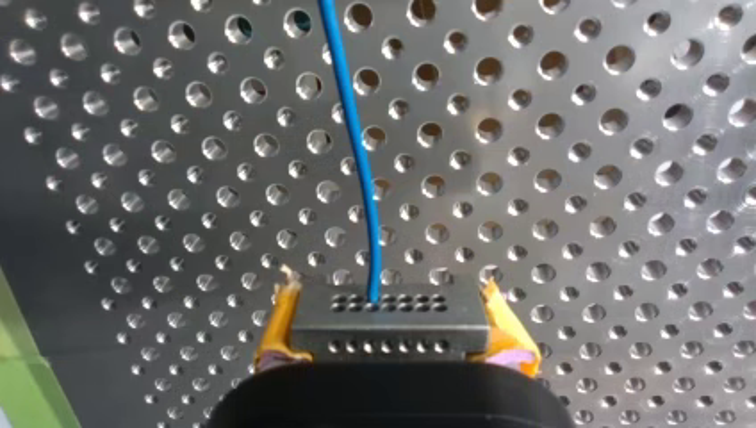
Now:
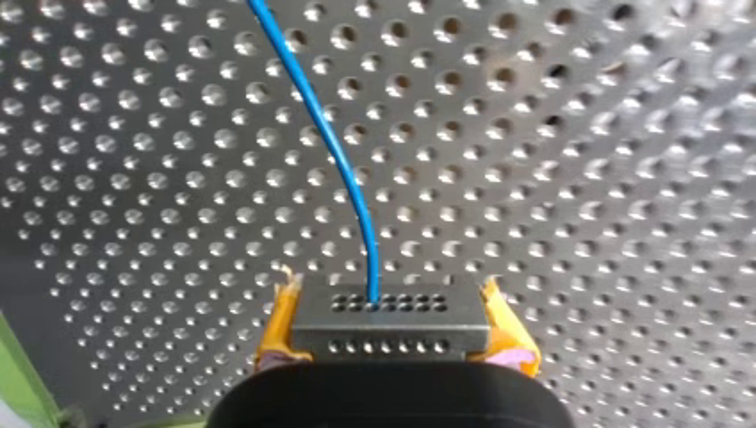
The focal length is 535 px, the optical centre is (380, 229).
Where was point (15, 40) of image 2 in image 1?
[109, 11]
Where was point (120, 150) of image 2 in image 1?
[234, 156]
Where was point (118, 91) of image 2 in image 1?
[243, 79]
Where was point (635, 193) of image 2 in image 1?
out of view
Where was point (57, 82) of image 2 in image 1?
[161, 69]
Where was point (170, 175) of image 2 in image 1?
[295, 187]
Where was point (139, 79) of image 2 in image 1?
[273, 62]
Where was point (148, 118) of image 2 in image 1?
[278, 113]
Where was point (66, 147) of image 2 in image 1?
[161, 154]
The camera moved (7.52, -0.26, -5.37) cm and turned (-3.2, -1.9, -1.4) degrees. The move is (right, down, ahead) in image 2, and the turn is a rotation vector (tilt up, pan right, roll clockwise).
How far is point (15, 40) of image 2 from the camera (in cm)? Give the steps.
Match in image 1: (109, 11)
Lens distortion: small
Without the rotation = (109, 11) rotated by (3.2, 1.9, 1.4) degrees = (130, -27)
Shift in x = 130 - 15 = 115 px
Pixels from centre = 130 - 380 = -250 px
Depth = (focal length * move right - pixels from centre * move ahead) / shift = (535 * 7.52 - (-250) * (-5.37)) / 115 = (4023.2 - 1342.5) / 115 = 2680.7 / 115 = 23.3 cm
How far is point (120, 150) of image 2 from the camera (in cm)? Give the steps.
Match in image 1: (234, 156)
Lens distortion: small
Without the rotation = (234, 156) rotated by (3.2, 1.9, 1.4) degrees = (254, 123)
Shift in x = 254 - 120 = 134 px
Pixels from centre = 254 - 380 = -126 px
Depth = (focal length * move right - pixels from centre * move ahead) / shift = (535 * 7.52 - (-126) * (-5.37)) / 134 = (4023.2 - 676.62) / 134 = 3346.58 / 134 = 25.0 cm
